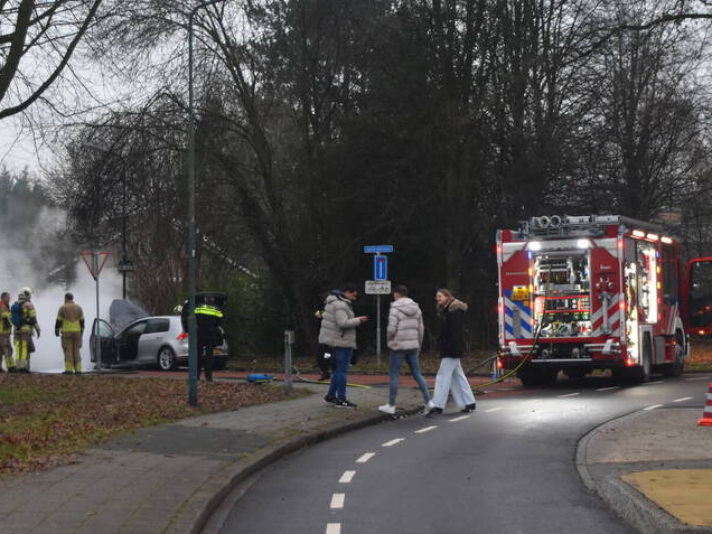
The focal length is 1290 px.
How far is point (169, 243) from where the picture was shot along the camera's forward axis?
112 ft

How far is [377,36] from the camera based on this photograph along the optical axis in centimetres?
3450

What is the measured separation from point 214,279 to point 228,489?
29553 millimetres

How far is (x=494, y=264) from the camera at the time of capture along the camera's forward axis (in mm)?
35824

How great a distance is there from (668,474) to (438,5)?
936 inches

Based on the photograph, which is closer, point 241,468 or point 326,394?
point 241,468

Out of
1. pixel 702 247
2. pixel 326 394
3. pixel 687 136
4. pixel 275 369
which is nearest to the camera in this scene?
pixel 326 394

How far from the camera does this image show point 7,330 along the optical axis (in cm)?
2929

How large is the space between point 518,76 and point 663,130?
1190 centimetres

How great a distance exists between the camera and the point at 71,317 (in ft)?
95.4

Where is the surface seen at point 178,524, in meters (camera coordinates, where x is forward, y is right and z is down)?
(9.26, -1.28, 1.85)

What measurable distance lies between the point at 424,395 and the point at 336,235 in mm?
16130

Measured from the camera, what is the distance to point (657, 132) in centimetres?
4438

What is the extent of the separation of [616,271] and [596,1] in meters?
13.9

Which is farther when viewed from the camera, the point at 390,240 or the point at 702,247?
the point at 702,247

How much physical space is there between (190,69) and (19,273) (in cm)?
6137

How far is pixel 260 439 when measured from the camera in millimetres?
14945

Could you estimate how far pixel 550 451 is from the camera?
14.3m

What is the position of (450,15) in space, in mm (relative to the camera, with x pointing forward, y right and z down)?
(33637, 2439, -6508)

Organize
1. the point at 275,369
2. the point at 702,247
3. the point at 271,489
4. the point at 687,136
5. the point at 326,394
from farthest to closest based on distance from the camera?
the point at 702,247 → the point at 687,136 → the point at 275,369 → the point at 326,394 → the point at 271,489

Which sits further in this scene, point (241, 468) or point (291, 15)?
point (291, 15)

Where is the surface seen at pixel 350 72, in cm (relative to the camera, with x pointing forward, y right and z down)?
(3553, -14, -533)

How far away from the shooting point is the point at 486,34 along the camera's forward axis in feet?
111
